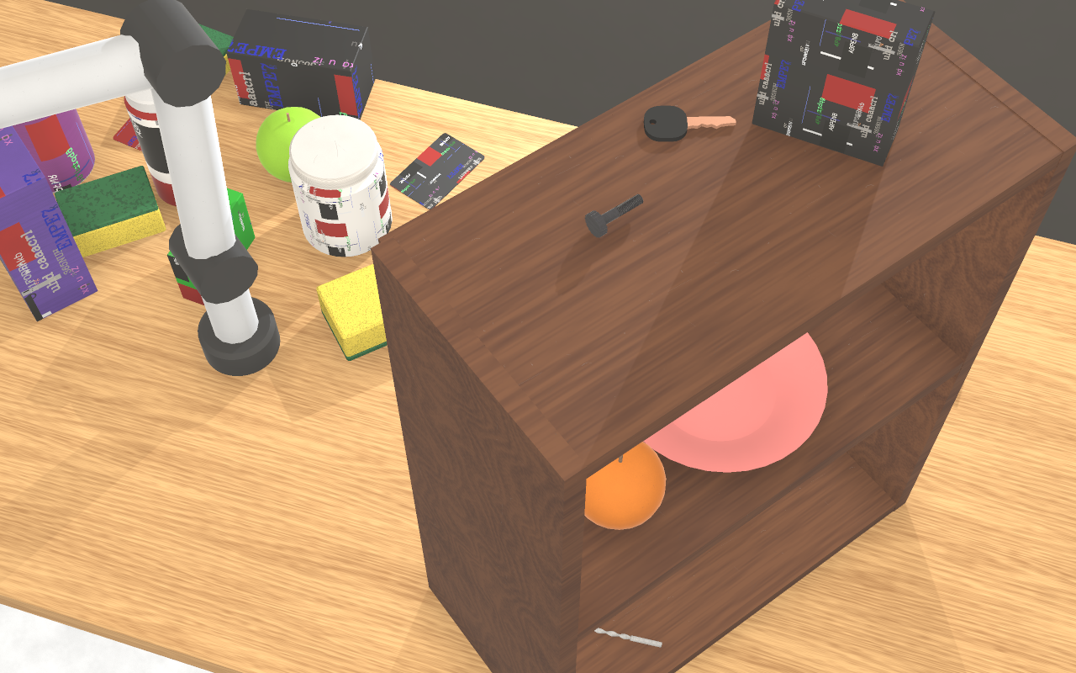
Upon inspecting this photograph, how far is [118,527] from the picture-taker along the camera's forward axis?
1155 millimetres

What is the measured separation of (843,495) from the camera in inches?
45.45

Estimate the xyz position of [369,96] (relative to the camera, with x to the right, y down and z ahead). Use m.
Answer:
(-0.174, -0.248, 1.425)

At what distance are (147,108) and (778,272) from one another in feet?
2.306

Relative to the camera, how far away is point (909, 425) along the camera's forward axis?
107.0cm

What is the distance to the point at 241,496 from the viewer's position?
46.09 inches

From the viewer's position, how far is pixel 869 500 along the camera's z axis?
1151 mm

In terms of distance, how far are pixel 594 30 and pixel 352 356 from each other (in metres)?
0.658

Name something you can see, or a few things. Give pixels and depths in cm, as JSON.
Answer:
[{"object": "card", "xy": [437, 171], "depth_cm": 136.8}]

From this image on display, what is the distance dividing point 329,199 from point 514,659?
1.516ft

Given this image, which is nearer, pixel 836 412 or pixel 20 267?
pixel 836 412

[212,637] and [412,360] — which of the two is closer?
[412,360]

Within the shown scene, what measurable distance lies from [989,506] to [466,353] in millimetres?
633

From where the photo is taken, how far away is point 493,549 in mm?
866

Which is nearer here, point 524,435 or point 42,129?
point 524,435

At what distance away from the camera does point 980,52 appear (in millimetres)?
1551

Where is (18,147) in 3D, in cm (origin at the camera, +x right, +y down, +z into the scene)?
(-44.1, -16.0, 116.9)

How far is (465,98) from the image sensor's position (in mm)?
1889
